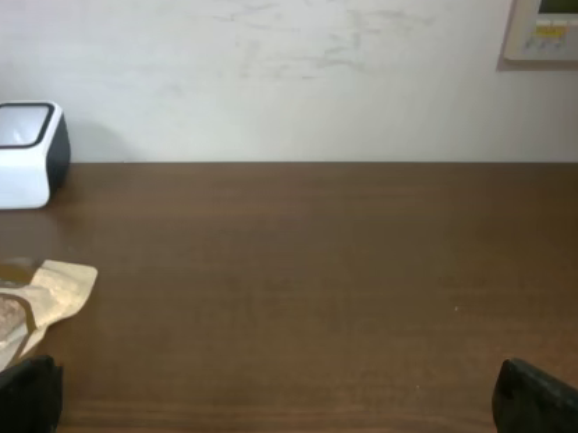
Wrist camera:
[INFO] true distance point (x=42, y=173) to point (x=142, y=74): 0.18 meters
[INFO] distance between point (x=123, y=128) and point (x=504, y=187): 0.51 meters
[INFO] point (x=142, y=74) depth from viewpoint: 0.57 meters
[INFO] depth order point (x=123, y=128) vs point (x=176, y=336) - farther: point (x=123, y=128)
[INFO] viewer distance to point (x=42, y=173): 0.48 meters
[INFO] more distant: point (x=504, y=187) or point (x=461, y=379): point (x=504, y=187)
